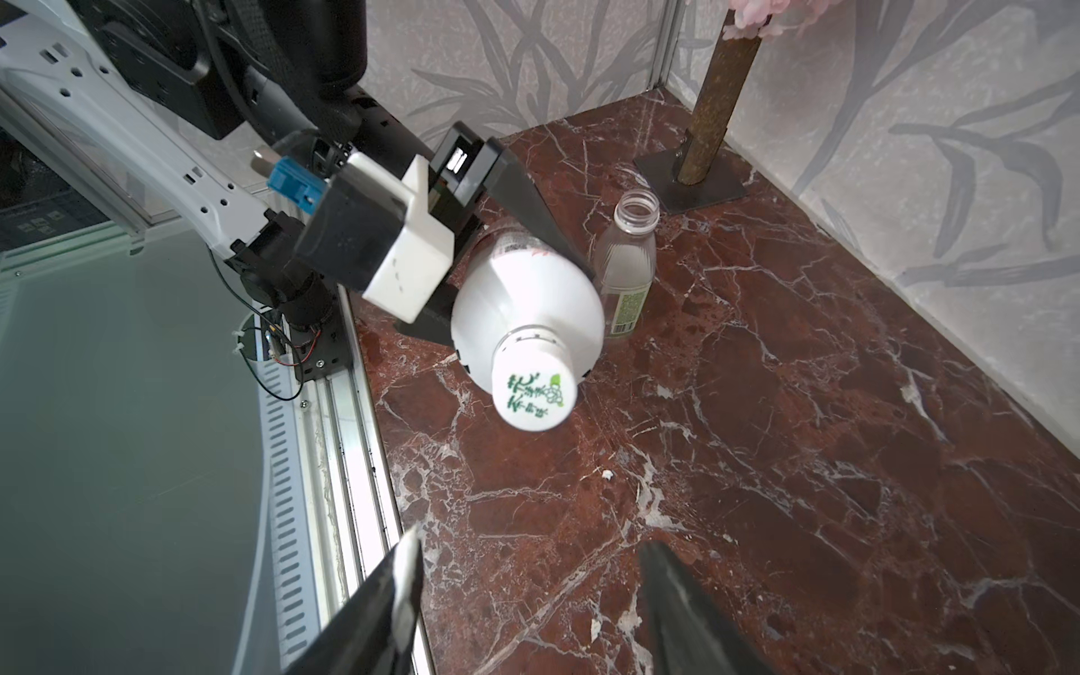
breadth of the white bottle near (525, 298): 7.0 centimeters
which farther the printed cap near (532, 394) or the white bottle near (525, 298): the white bottle
